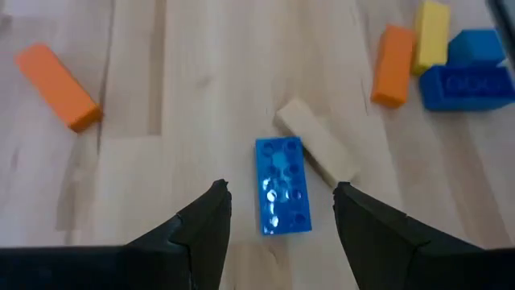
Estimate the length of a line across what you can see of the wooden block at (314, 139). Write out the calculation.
Real span ≈ 7.3 cm
Endpoints: (285, 104), (349, 181)
Apparent span = sqrt((349 - 285)^2 + (181 - 104)^2) = 100 px
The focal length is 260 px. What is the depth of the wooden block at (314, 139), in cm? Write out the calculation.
Distance from the camera = focal length * real span / apparent span = 260 * 7.3 / 100 = 19.0 cm
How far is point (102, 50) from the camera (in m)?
0.213
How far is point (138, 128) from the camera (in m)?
0.196
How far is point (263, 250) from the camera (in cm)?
17.8
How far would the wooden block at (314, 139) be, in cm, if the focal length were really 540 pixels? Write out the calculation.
Distance from the camera = focal length * real span / apparent span = 540 * 7.3 / 100 = 39.4 cm
